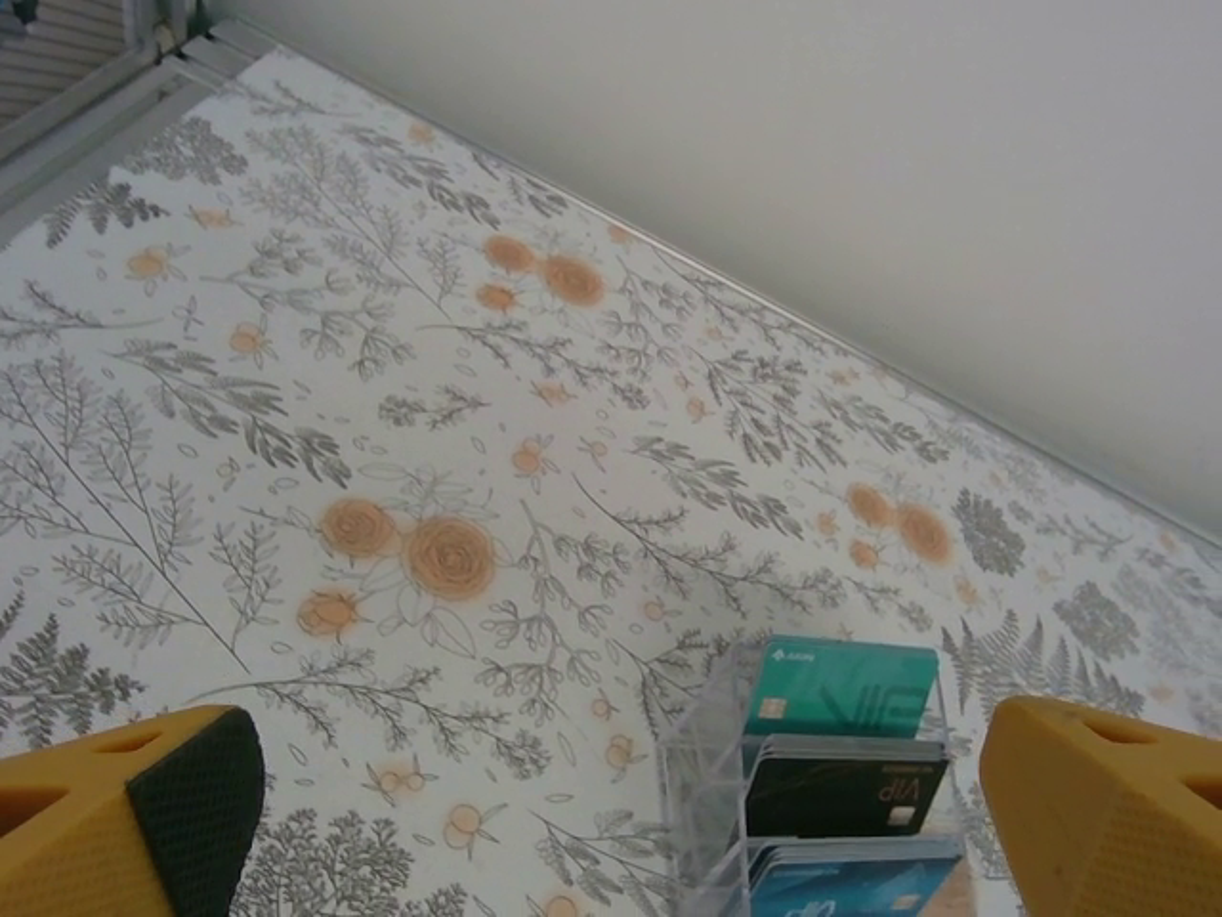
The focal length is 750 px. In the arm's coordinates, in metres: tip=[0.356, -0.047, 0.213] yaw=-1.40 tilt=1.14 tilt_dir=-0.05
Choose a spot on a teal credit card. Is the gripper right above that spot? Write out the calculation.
Teal credit card: at (821, 686)
Going straight down, the gripper lands at: (361, 914)
Gap right in the picture ≈ 0.153 m
Gap up in the picture ≈ 0.077 m
Picture right, in the arm's axes = (cos(yaw), sin(yaw)) = (cos(-1.40), sin(-1.40)) = (0.170, -0.985)
Picture up, in the arm's axes = (-sin(yaw), cos(yaw)) = (0.985, 0.170)
Move = gap right * picture right + gap up * picture up = 0.153 * (0.170, -0.985) + 0.077 * (0.985, 0.170) = (0.102, -0.138) m
Goal = tip + move = (0.356, -0.047) + (0.102, -0.138) = (0.458, -0.185) m
Length of the move = sqrt(0.102^2 + (-0.138)^2) = 0.172 m
Lined up (within 0.02 m)? 0.172 >= 0.02, so no
